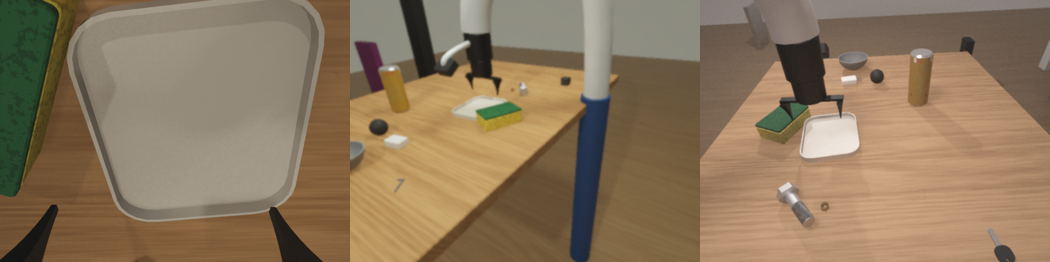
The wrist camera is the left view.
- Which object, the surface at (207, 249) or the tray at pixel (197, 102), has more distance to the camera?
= surface at (207, 249)
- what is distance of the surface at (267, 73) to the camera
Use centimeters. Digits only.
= 15.1
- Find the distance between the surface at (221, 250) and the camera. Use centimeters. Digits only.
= 25.3
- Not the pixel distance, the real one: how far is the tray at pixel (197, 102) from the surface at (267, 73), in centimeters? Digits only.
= 4.0
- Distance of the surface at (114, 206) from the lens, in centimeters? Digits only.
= 21.6
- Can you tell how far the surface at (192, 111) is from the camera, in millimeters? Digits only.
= 164
